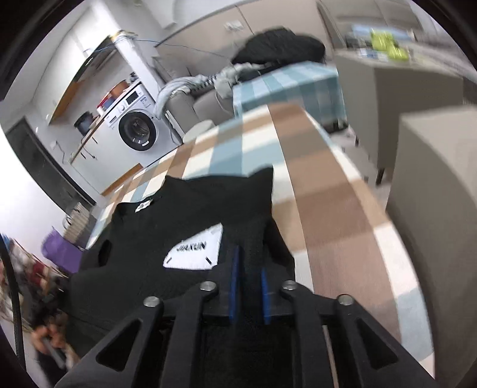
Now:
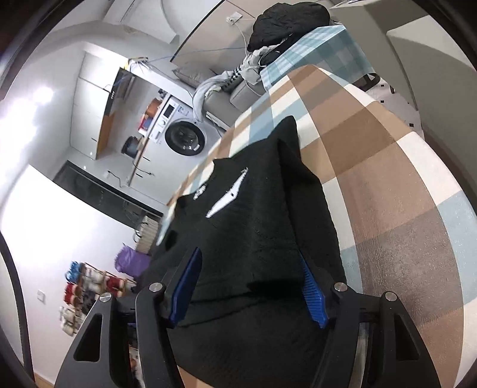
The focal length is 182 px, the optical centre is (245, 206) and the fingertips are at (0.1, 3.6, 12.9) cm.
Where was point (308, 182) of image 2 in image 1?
[279, 257]
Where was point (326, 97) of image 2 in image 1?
[308, 152]
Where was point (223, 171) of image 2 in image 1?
[174, 193]
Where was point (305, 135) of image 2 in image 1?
[278, 188]
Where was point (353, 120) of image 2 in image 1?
[334, 192]
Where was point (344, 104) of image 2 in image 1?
[327, 168]
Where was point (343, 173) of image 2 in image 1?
[315, 247]
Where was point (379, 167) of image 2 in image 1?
[351, 251]
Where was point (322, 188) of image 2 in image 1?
[293, 263]
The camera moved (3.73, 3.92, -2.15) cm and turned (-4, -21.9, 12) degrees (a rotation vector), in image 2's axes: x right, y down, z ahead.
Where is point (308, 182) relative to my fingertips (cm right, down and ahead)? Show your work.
In image 1: (279, 257)
Lens distortion: small
With the camera's turn undone = (279, 257) rotated by (4, 21.9, -12) degrees = (370, 234)
Shift in x = 370 − 308 = 62 px
Pixels from centre = 370 − 245 = 125 px
Depth = (focal length × move right − pixels from centre × move ahead) / shift = (182 × 3.73 − 125 × (-2.15)) / 62 = (678.86 − (-268.75)) / 62 = 947.61 / 62 = 15.3 cm
Right of the camera ≈ 5.6 cm
Down from the camera ≈ -2.1 cm
Offset = (right, down, depth) − fingertips = (5.6, -2.1, 15.3) − (0.1, 3.6, 12.9) = (5.5, -5.7, 2.4) cm
Between the fingers? no
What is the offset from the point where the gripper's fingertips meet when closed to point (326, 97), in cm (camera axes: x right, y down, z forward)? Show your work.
In image 1: (308, 152)
Lens distortion: too large to triangulate
Estimated depth ≈ 21.1 cm
Right of the camera ≈ 11.8 cm
Down from the camera ≈ -15.9 cm
Offset = (right, down, depth) − fingertips = (11.8, -15.9, 21.1) − (0.1, 3.6, 12.9) = (11.7, -19.5, 8.2) cm
Between the fingers? no
